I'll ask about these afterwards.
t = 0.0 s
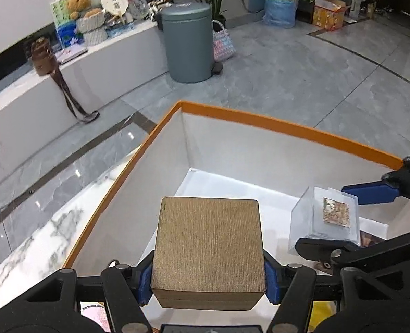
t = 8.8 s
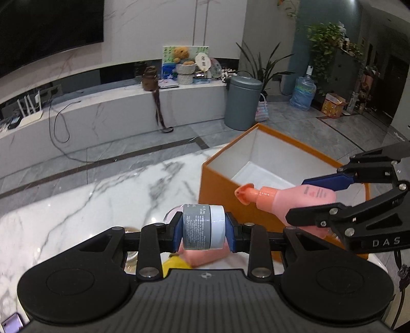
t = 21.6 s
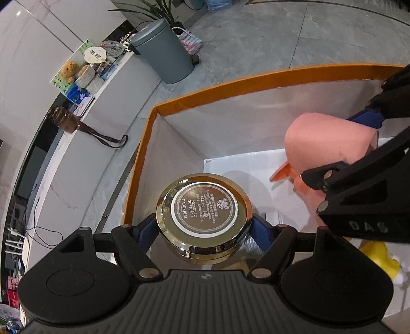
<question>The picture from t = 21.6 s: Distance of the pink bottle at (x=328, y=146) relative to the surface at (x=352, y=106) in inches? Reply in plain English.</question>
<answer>roughly 3.0 inches</answer>
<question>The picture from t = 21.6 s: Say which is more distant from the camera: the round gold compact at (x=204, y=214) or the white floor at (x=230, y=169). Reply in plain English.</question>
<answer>It's the white floor.</answer>
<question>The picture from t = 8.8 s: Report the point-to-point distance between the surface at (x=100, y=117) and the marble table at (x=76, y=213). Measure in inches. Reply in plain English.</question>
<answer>Around 38.1 inches, point to point.</answer>
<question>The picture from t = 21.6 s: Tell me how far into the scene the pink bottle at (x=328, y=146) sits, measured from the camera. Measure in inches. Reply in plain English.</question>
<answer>Around 4.1 inches.</answer>
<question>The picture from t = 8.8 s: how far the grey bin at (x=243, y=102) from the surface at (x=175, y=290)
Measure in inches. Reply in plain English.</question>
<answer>About 55.1 inches, straight-line.</answer>
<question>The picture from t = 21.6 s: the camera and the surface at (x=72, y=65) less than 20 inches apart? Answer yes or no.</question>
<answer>No.</answer>
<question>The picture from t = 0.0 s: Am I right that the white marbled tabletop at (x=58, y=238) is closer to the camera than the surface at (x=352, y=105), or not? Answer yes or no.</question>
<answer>Yes.</answer>
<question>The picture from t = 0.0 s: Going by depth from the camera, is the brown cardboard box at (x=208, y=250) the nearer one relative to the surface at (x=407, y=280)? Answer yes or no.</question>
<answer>No.</answer>
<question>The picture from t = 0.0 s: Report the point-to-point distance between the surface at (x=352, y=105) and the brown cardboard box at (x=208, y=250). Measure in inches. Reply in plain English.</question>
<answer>It comes to 51.7 inches.</answer>
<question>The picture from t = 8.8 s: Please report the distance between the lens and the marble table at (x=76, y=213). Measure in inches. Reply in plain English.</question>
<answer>It's 12.5 inches away.</answer>
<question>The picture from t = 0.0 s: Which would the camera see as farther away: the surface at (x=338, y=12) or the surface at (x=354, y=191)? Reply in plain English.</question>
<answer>The surface at (x=338, y=12), it's more distant.</answer>
